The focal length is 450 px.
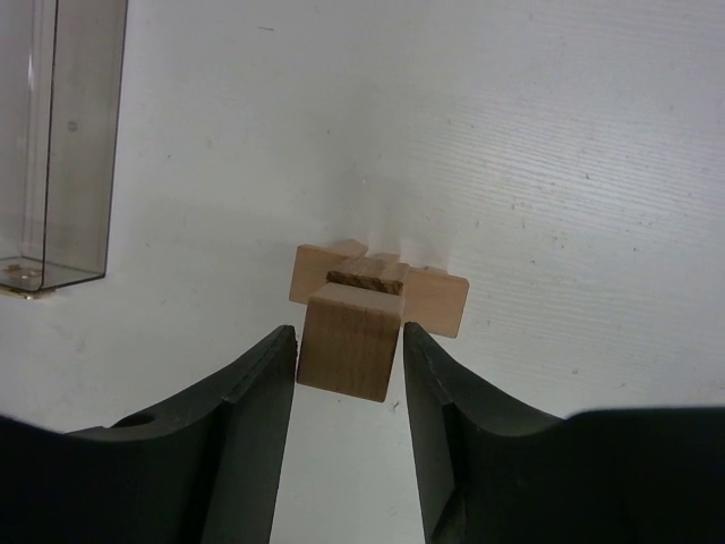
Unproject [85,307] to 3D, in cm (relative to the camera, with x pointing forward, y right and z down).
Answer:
(35.5, -22.3, 2.6)

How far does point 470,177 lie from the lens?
29.9cm

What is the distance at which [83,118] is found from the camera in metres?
0.331

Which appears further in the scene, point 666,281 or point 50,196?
point 50,196

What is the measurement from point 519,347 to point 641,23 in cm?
21.7

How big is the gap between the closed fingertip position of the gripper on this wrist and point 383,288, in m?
0.033

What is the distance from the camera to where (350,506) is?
346 mm

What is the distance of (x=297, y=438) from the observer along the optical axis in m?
0.344

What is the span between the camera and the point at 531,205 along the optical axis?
296 mm

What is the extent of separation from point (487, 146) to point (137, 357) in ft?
1.010

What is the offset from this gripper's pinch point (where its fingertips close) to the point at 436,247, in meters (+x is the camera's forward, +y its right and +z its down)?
(0.160, 0.055, -0.038)

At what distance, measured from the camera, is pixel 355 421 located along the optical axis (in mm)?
336

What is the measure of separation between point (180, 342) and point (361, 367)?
25.1 centimetres

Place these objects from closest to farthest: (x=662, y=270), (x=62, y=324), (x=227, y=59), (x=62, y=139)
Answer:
(x=662, y=270) < (x=227, y=59) < (x=62, y=139) < (x=62, y=324)

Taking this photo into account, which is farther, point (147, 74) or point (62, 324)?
point (62, 324)

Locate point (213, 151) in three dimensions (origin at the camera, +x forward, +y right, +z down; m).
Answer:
(0.321, -0.109, -0.089)

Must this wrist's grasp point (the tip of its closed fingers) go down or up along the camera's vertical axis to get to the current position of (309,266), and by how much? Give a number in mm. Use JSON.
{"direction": "up", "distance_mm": 23}

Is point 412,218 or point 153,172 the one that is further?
point 153,172

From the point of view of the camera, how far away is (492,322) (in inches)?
12.23

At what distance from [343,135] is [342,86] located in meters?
0.032

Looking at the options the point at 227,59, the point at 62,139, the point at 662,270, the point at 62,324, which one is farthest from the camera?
the point at 62,324

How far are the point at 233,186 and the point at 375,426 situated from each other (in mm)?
205

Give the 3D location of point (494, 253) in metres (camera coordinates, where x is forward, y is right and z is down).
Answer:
(0.304, 0.088, -0.015)

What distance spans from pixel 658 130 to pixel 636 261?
83 mm

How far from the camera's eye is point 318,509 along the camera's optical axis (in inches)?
13.81

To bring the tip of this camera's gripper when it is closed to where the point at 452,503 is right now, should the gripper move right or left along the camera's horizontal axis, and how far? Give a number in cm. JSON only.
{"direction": "right", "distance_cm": 1.8}

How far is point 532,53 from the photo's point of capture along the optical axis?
0.927 feet
